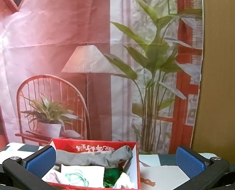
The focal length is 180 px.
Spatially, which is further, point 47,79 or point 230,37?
point 47,79

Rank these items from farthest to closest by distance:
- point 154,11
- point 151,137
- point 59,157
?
point 151,137
point 154,11
point 59,157

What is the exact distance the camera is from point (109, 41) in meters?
0.764

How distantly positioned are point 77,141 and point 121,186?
0.258 metres

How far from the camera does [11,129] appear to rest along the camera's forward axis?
0.974 metres

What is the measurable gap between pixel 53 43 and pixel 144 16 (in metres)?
0.421

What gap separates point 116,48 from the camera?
2.526 feet

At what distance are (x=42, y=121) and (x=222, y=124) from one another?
2.957ft

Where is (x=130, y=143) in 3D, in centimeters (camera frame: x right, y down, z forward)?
(4.4, 16.8, 62.3)

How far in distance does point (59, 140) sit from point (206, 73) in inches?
25.80

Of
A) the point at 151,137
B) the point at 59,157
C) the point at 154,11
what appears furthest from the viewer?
the point at 151,137

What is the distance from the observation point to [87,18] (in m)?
0.745

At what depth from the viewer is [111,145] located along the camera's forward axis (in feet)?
2.054

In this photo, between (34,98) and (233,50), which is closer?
(233,50)

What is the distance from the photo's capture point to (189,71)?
756mm

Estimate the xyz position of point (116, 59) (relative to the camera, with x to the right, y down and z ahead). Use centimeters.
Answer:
(-0.4, -15.2, 78.4)

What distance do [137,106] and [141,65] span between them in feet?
0.603

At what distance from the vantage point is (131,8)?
27.98 inches

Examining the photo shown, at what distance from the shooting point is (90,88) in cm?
83.8

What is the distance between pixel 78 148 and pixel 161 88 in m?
0.427

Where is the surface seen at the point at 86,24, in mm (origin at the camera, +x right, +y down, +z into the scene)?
(-132, -306, 752)

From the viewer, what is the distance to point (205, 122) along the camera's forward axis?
0.791 meters
